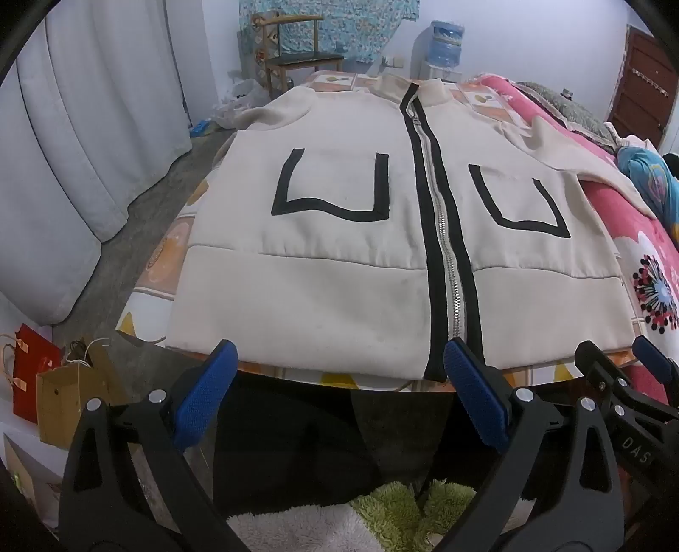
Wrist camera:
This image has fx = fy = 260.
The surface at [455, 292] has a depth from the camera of 19 centimetres.
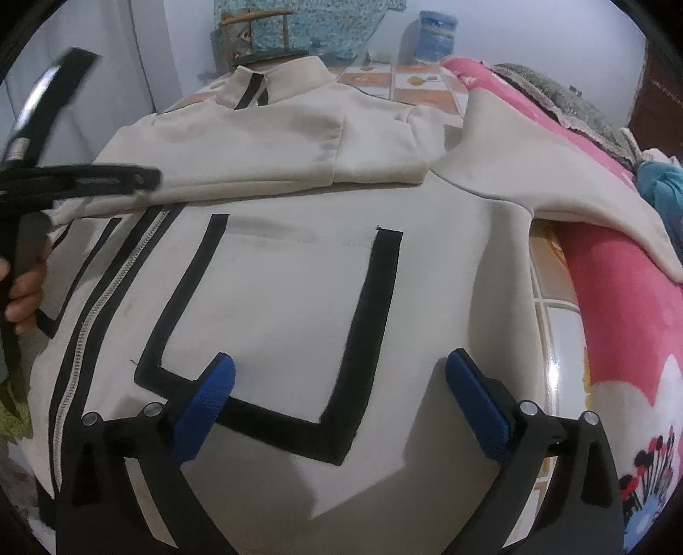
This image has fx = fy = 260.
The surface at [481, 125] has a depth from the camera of 18 centimetres.
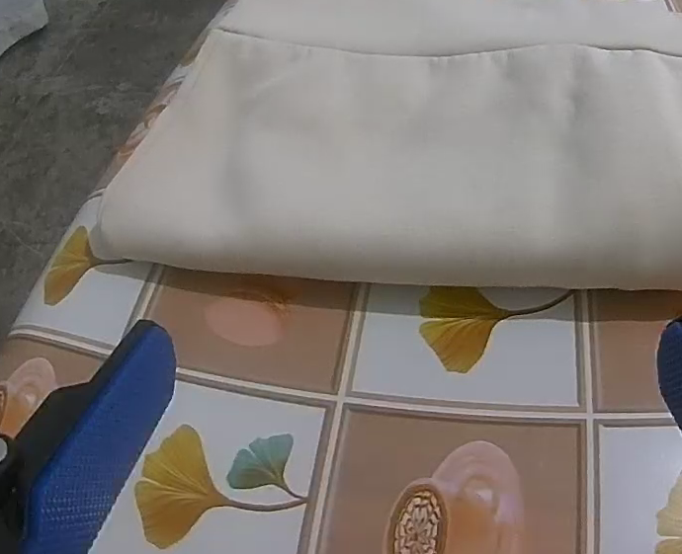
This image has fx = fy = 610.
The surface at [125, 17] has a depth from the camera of 137 centimetres.
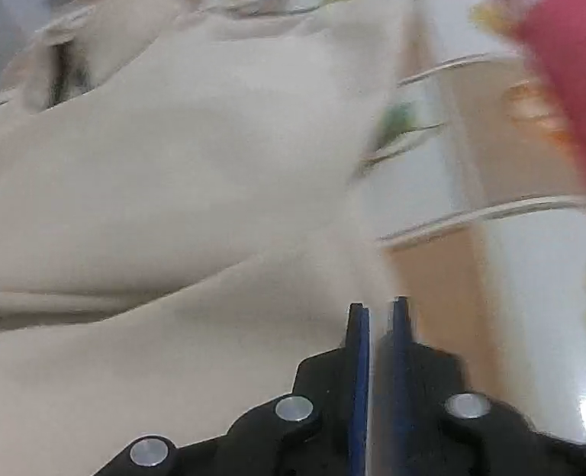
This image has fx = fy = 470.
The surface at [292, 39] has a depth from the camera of 27 centimetres.
